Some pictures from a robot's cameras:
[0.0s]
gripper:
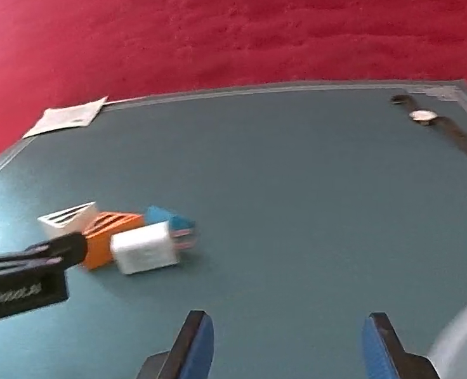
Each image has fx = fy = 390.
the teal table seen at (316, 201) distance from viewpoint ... 13.1 inches
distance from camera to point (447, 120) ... 15.7 inches
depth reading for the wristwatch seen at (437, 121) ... 16.7 inches
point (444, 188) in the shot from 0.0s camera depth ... 12.6 inches
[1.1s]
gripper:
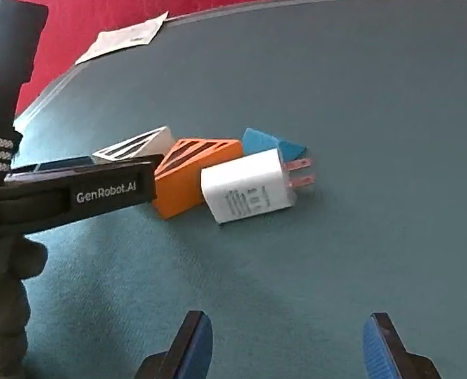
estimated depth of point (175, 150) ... 9.2 inches
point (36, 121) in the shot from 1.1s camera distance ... 17.9 inches
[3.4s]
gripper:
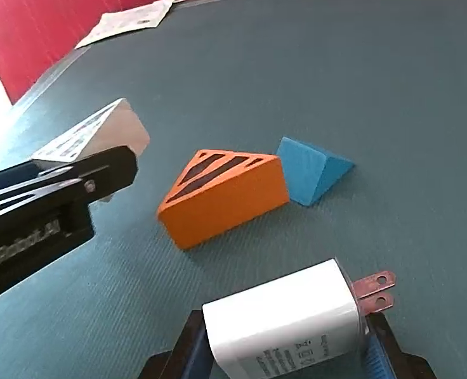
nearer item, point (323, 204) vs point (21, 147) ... Point (323, 204)
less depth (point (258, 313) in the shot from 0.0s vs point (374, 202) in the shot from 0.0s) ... Point (258, 313) in the shot from 0.0s
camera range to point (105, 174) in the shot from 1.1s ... 6.6 inches
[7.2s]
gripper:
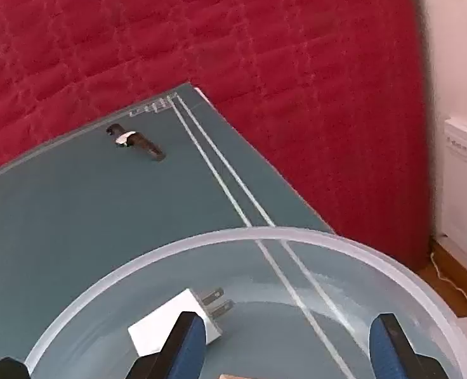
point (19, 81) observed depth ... 23.8 inches
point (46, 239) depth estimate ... 14.3 inches
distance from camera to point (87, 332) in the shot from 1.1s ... 7.5 inches
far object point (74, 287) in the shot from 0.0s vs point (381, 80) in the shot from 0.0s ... Point (381, 80) in the shot from 0.0s
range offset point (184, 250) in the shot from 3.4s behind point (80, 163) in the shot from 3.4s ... 1.4 inches
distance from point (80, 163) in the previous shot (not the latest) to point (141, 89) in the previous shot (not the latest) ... 8.1 inches
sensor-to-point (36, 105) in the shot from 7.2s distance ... 24.8 inches
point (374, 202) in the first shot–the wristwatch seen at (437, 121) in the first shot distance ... 7.4 inches
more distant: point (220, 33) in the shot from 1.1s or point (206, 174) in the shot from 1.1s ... Point (220, 33) in the shot from 1.1s
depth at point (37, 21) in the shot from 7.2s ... 22.4 inches
